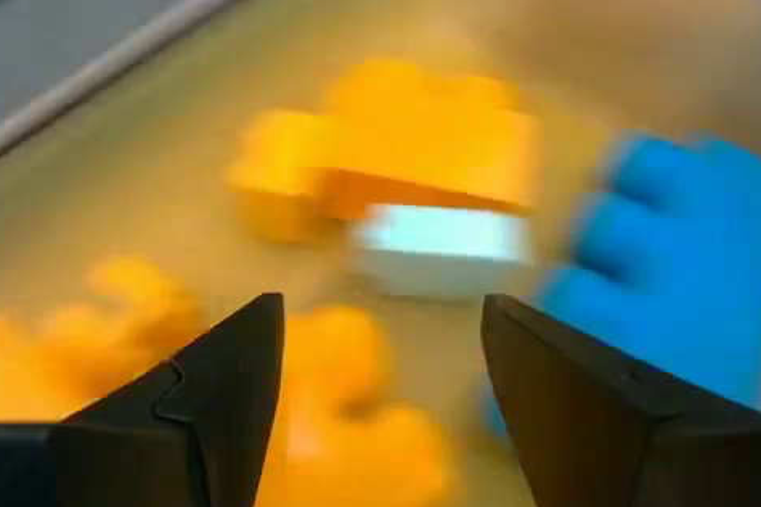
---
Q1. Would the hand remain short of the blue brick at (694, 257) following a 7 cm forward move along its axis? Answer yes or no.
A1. no

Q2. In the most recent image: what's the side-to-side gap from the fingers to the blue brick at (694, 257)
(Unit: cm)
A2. 9.3 to the right

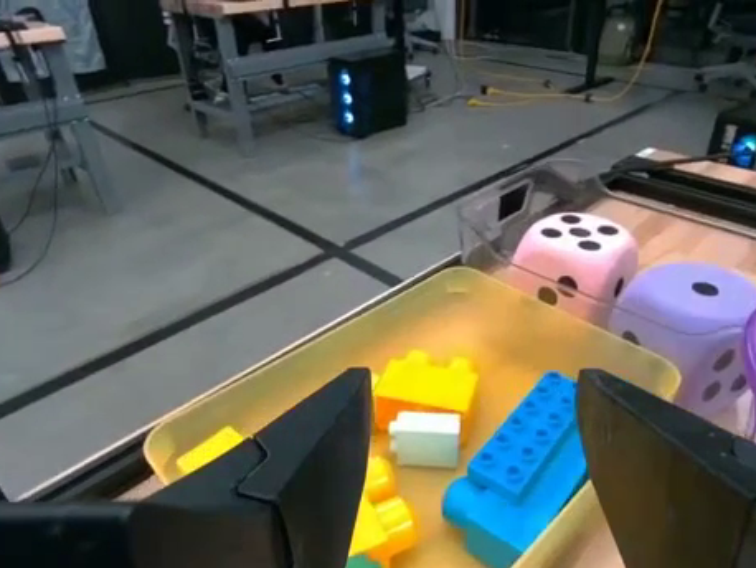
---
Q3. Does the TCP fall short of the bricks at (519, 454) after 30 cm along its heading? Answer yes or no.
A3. no

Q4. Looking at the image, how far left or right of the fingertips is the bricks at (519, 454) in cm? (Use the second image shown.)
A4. 3.7 to the right

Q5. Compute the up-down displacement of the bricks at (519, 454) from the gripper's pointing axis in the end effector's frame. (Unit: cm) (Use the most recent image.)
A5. 12.1 down

